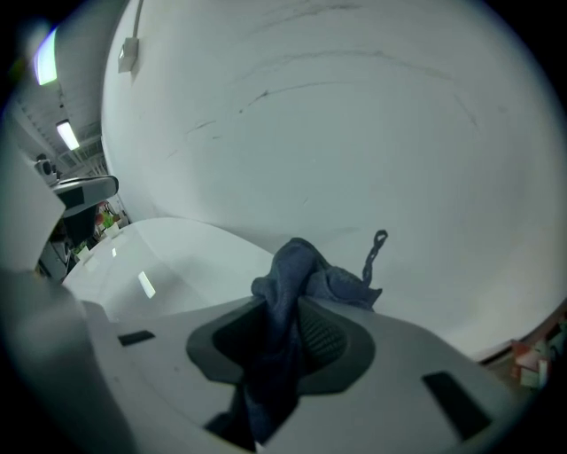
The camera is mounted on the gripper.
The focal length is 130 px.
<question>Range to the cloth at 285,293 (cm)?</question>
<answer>9.5 cm from the camera.</answer>
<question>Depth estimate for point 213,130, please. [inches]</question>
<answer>That's 5.6 in.</answer>
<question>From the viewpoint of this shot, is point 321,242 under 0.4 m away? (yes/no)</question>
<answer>Yes</answer>
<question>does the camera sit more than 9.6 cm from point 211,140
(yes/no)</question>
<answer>Yes</answer>
